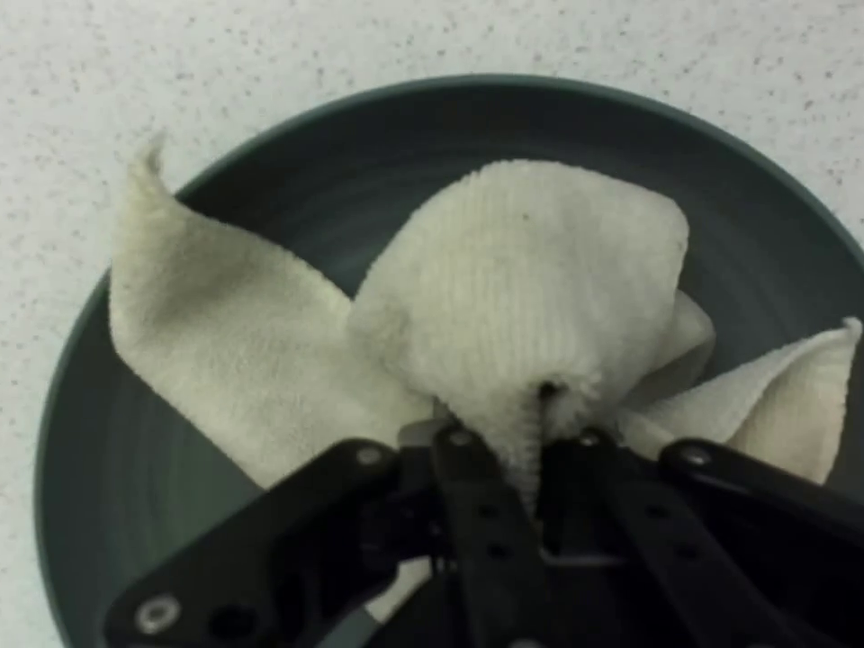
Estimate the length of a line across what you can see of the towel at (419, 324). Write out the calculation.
Real span ≈ 20.0 cm
Endpoints: (110, 305), (853, 352)
Span in the image = √((853 - 110)² + (352 - 305)²) = 744 px
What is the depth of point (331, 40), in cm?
19.3
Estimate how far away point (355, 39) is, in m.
0.193
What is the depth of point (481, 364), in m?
0.137
